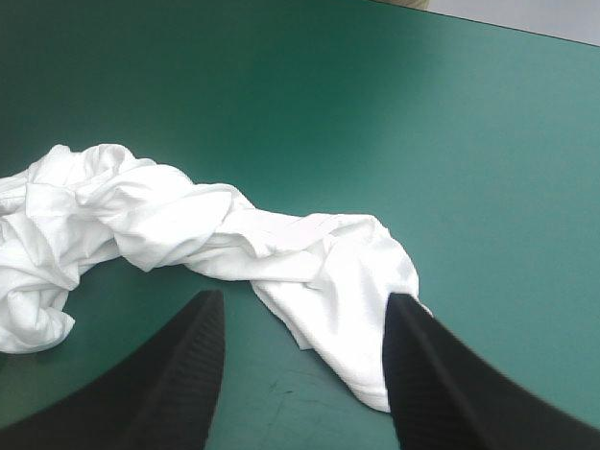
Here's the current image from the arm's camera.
Estimate the distance from the camera to the spot at (149, 24). Give it in millimetres. Roughly is fine. Number only. 592
how far away is the spot at (355, 224) from the camera in this shot
Give it in millimetres. Roughly is fine. Number only. 445
How far away does the spot at (174, 119) sit from the point where this was shot? Give it in millimetres. Roughly is fine. Number only. 516
How far does the camera sit from the spot at (370, 376)? Give it in millimetres. Roughly is fine. Number only. 380
Camera-to-spot at (254, 288) range? Give it in millimetres. Roughly is fine. Number only. 414
Compute the depth of the spot at (240, 122) in camera coordinates. Give it in millimetres. Roughly is fine. Number only. 511
